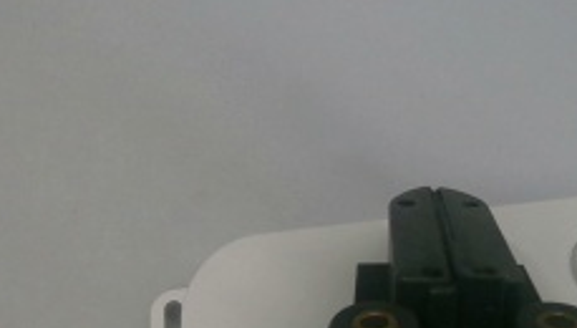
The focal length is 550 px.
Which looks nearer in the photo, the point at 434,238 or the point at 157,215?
the point at 434,238

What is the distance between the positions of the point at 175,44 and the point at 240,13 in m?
0.024

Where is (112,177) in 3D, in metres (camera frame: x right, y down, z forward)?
(-0.048, 0.004, 0.162)

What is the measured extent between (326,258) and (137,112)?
0.081 m

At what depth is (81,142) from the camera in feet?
0.549

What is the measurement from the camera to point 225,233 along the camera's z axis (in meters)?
0.152

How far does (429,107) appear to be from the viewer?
6.65 inches

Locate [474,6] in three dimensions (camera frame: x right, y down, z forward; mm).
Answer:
(65, -55, 188)

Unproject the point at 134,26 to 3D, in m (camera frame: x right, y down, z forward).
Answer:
(-0.048, -0.044, 0.187)

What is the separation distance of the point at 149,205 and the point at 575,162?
126mm

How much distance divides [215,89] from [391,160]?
58 millimetres

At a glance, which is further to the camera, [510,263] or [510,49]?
[510,49]

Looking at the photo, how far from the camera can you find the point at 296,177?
0.159 m

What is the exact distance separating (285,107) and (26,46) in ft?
0.269

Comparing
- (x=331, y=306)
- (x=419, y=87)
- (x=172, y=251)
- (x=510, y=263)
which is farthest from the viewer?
(x=419, y=87)

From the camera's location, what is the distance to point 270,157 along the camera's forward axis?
6.41 inches

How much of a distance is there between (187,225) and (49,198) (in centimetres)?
3.9

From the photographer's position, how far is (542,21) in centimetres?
18.4

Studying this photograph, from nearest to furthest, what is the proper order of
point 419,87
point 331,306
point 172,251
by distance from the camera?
point 331,306 → point 172,251 → point 419,87

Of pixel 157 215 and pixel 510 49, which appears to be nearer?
pixel 157 215

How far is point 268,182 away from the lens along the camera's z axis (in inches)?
6.26

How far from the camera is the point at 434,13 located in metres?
0.187

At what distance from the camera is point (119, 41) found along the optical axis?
18.4cm
